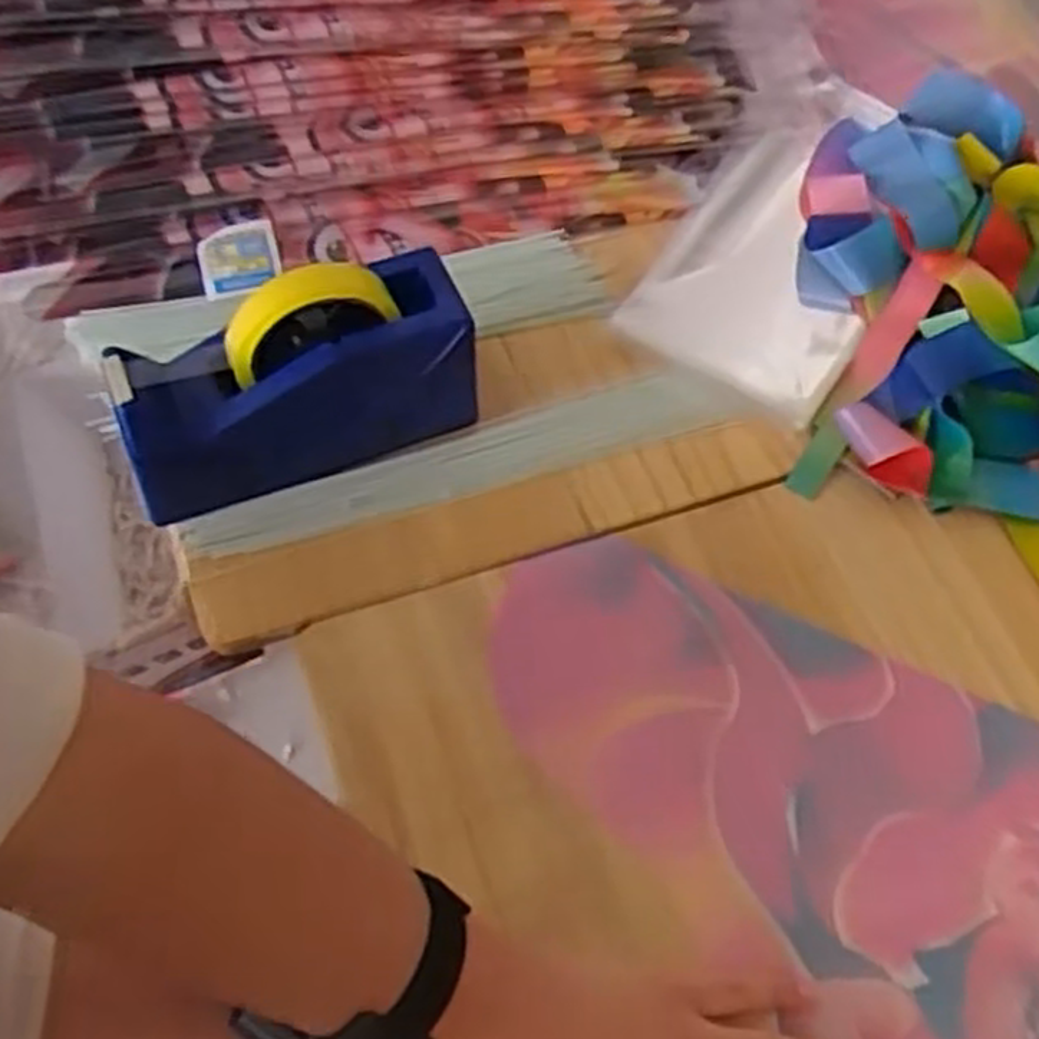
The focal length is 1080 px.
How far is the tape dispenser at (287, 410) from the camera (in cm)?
61.3
